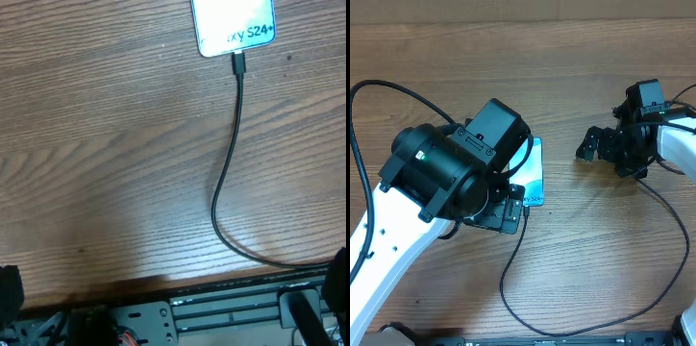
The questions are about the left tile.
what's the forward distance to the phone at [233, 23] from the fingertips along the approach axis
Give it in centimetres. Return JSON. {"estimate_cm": 26.6}
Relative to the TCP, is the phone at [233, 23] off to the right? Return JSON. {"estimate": true}
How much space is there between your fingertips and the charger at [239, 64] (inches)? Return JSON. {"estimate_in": 10.8}
